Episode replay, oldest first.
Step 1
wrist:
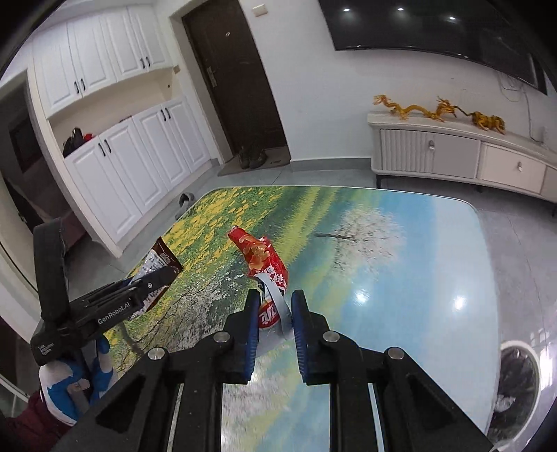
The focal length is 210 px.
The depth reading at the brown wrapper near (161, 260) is 21.5 centimeters.
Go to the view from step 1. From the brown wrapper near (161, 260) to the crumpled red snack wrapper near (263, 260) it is 14.5 centimeters.
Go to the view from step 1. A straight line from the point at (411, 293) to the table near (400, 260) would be 4.5 centimeters long.
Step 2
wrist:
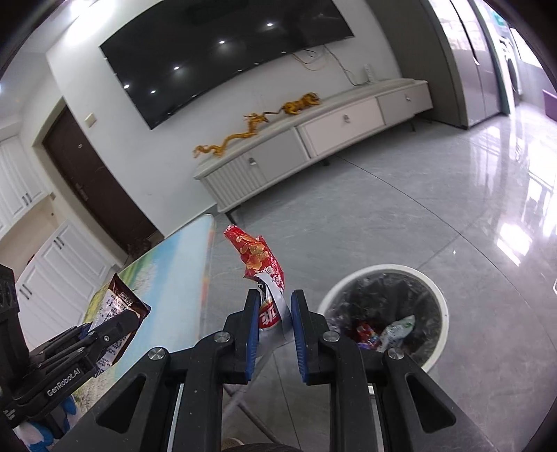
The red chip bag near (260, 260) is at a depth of 14.2 centimeters.
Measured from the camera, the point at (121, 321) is 13.4 centimeters away.
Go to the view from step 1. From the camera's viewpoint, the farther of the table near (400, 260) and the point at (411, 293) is the table near (400, 260).
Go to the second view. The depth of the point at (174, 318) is 26.1 centimeters.
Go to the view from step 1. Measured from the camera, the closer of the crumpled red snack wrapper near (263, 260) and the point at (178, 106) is the crumpled red snack wrapper near (263, 260).
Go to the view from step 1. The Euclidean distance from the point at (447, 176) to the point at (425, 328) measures 110.8 centimeters.
